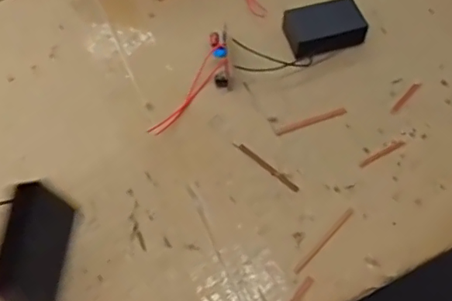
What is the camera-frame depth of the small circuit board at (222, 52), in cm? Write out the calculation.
Opposite edges: (223, 24), (229, 89)
Physical size across the view ≈ 4.2 cm
Apparent size = sqrt((229 - 223)^2 + (89 - 24)^2) = 65 px
Focal length ≈ 560 px
Depth = focal length * physical size / apparent size = 560 * 4.2 / 65 = 36.2 cm
